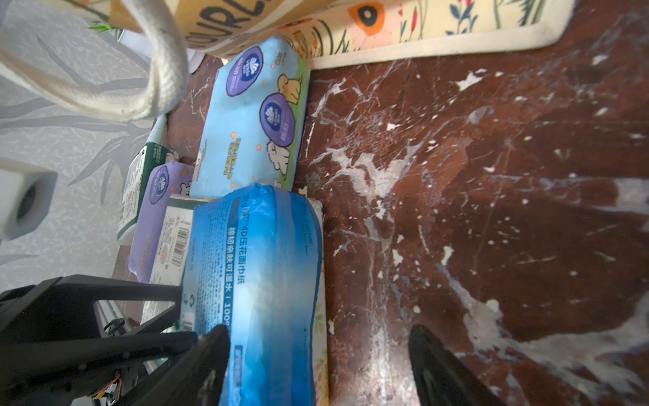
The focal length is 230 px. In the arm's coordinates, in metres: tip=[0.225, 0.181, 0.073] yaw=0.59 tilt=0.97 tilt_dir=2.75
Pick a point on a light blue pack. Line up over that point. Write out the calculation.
Light blue pack: pixel (248, 151)
Spot straight below the gripper: (383, 316)
Offset right in the image ≈ -0.074 m
Offset up in the image ≈ 0.109 m
Image right, in the arm's axes = (cos(yaw), sin(yaw)) = (cos(0.59), sin(0.59)) = (0.831, 0.556)
Image up, in the arm's axes = (-sin(yaw), cos(yaw)) = (-0.556, 0.831)
Move = offset right × image right + offset up × image up = -0.074 × (0.831, 0.556) + 0.109 × (-0.556, 0.831) = (-0.122, 0.049) m
New position = tip + move = (0.225, 0.181) + (-0.122, 0.049) = (0.103, 0.230) m
Distance to move = √((-0.122)² + 0.049²) = 0.131 m
Lined up before moving (within 0.02 m)? 0.131 ≥ 0.02, so no
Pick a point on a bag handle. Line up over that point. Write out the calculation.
Bag handle: pixel (113, 107)
Spot straight below the gripper: (383, 316)
Offset right in the image ≈ -0.090 m
Offset up in the image ≈ 0.105 m
Image right, in the arm's axes = (cos(yaw), sin(yaw)) = (cos(0.59), sin(0.59)) = (0.831, 0.556)
Image up, in the arm's axes = (-sin(yaw), cos(yaw)) = (-0.556, 0.831)
Move = offset right × image right + offset up × image up = -0.090 × (0.831, 0.556) + 0.105 × (-0.556, 0.831) = (-0.133, 0.037) m
New position = tip + move = (0.225, 0.181) + (-0.133, 0.037) = (0.092, 0.218) m
Distance to move = √((-0.133)² + 0.037²) = 0.138 m
Lined up before moving (within 0.02 m)? 0.138 ≥ 0.02, so no
